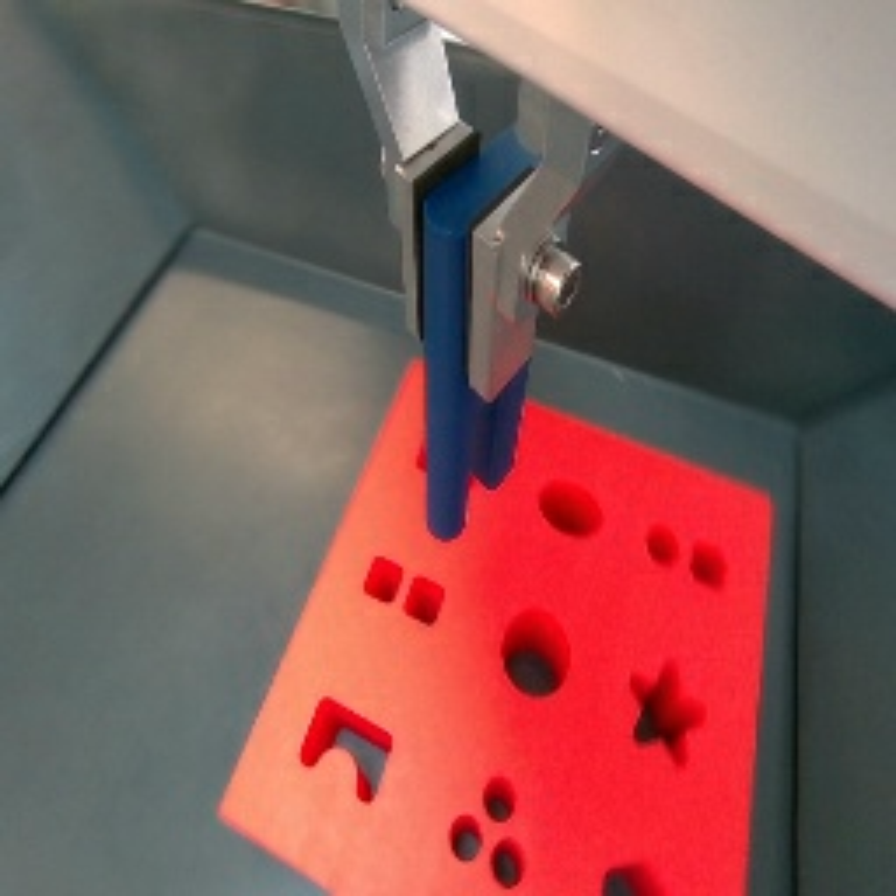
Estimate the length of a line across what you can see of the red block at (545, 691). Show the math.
Actual size ≈ 22.9 cm
Opposite edges: (309, 600), (749, 771)
Size in pixels = sqrt((749 - 309)^2 + (771 - 600)^2) = 472 px
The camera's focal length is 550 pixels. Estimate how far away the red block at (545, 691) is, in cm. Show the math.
Distance from the camera = focal length * actual size / size in pixels = 550 * 22.9 / 472 = 26.7 cm
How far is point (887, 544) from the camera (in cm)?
30.8
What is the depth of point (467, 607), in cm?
29.5
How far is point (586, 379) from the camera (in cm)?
42.0
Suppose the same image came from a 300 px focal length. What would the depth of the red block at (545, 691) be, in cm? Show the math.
Distance from the camera = focal length * actual size / size in pixels = 300 * 22.9 / 472 = 14.6 cm
